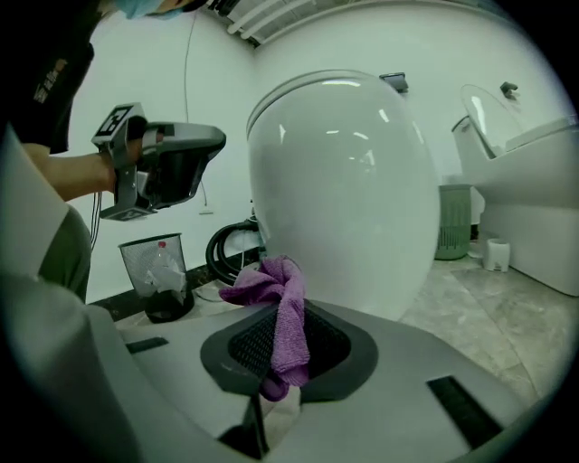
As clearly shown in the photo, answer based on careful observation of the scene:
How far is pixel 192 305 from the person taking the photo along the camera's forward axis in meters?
0.386

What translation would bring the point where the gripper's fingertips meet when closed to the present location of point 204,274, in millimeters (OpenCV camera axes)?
(-405, 150, 458)

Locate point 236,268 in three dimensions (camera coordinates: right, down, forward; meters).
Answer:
(-0.246, 0.164, 0.576)

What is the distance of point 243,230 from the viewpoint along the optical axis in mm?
808

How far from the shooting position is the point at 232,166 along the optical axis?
82.9 cm

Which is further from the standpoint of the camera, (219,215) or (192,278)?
(219,215)

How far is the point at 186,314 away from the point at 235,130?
1157 millimetres

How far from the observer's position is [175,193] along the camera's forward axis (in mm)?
152

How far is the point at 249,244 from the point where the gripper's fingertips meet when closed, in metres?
0.766

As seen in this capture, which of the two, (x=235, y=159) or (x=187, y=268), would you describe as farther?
(x=235, y=159)

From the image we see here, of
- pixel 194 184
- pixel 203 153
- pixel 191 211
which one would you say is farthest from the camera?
pixel 191 211

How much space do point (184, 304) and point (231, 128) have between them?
1.105 meters

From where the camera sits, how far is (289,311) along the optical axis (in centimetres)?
8.6

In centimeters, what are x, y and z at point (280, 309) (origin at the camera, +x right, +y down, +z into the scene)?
(-0.7, 5.5, 8.8)

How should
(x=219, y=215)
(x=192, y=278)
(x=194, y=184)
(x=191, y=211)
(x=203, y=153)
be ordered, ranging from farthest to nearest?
(x=219, y=215) → (x=191, y=211) → (x=192, y=278) → (x=194, y=184) → (x=203, y=153)

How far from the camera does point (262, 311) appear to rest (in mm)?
85

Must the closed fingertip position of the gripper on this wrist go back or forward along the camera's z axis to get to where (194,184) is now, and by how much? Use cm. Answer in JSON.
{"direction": "forward", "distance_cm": 6.2}

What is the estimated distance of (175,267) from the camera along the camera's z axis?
16.16 inches

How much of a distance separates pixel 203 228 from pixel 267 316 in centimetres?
69.9

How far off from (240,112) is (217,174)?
66.7cm

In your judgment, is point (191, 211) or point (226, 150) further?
point (226, 150)

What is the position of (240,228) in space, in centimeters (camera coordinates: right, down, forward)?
(-28.8, -1.7, 73.9)

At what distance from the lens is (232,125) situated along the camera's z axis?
82.3 cm

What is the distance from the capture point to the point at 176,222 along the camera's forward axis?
52.2cm

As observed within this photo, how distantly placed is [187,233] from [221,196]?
29.3cm

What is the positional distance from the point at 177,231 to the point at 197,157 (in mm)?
554

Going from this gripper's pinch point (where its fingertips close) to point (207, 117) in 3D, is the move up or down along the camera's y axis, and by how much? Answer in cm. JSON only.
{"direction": "up", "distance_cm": 80.2}
